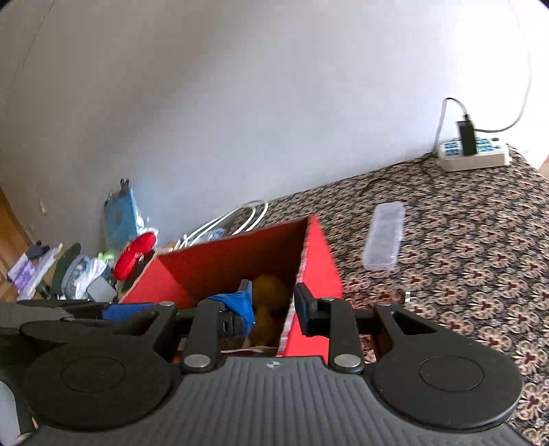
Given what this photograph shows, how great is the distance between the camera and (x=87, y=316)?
15.7 centimetres

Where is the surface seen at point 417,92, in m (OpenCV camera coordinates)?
(0.339, -0.314, 0.479)

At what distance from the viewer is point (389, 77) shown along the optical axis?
1.580ft

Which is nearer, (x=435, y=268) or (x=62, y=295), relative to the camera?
(x=435, y=268)

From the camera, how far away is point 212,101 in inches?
24.53

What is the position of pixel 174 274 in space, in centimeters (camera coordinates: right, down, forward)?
(-18.0, 8.8, 43.5)

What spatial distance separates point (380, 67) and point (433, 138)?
21.7cm

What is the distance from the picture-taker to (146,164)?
788mm

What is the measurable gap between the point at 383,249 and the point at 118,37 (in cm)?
94.1

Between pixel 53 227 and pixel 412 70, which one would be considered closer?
pixel 412 70

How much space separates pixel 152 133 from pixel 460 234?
0.838 metres

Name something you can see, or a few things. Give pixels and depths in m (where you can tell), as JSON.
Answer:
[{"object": "white power strip", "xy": [483, 159], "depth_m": 0.380}, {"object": "clear plastic case", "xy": [384, 240]}]

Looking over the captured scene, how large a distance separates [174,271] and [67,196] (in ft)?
3.671

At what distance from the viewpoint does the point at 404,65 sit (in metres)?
0.453

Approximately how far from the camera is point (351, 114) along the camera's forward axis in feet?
1.836

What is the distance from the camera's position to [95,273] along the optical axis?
2.308ft

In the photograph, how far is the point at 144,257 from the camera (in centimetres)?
73.6

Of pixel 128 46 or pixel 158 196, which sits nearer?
pixel 128 46
